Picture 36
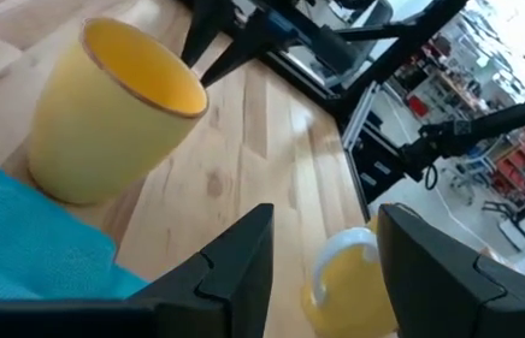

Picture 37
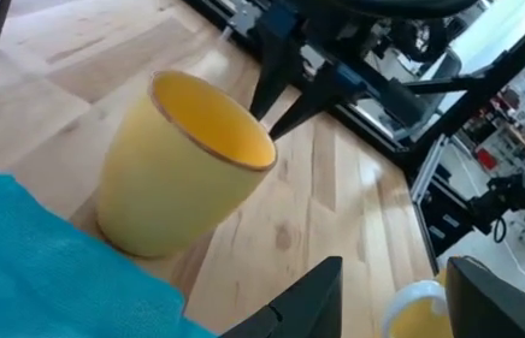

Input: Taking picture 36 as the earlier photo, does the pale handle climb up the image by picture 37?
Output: No
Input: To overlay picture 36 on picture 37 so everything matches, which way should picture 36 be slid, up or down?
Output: Down
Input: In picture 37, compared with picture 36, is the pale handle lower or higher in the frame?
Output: Lower
